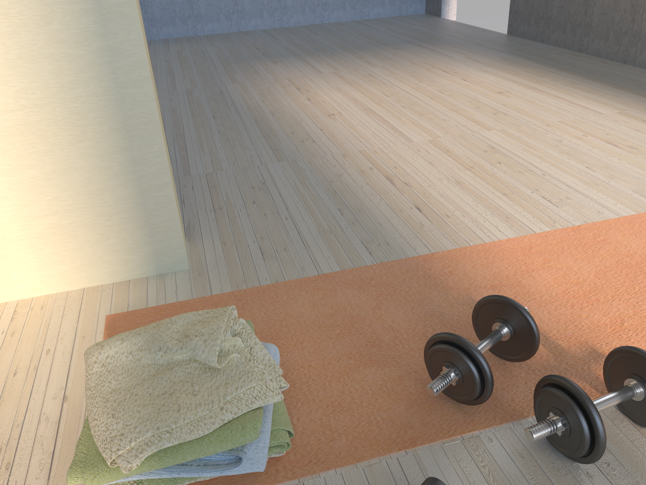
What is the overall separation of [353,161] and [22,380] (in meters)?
1.67

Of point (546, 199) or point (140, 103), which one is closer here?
point (140, 103)

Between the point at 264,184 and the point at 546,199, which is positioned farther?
the point at 264,184

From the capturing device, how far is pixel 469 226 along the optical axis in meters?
2.00

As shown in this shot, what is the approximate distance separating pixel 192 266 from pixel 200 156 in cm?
109

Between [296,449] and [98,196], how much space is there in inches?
38.0

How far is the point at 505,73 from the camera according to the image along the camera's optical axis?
3.98 meters

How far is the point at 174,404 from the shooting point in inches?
42.4

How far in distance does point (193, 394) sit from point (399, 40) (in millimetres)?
4959

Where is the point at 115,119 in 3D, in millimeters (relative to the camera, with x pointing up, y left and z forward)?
(345, 584, 1572)

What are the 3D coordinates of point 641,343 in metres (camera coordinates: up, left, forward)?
(-0.25, -0.80, 1.40)

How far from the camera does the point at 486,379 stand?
1158mm

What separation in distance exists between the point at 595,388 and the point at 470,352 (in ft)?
1.15

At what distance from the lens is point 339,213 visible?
215cm

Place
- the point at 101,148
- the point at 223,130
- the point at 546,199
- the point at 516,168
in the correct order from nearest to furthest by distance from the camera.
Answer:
the point at 101,148 < the point at 546,199 < the point at 516,168 < the point at 223,130

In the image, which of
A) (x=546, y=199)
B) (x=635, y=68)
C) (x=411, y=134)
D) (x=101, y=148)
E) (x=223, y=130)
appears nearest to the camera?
(x=101, y=148)

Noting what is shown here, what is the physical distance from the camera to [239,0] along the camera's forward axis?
20.9 feet

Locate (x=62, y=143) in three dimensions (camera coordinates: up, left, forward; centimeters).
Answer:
(28, 73, 156)

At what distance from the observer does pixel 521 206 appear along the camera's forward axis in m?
2.11

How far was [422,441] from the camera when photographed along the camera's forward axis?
1.17m

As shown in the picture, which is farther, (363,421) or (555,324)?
(555,324)

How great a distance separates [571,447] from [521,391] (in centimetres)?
22

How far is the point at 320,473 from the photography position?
44.0 inches
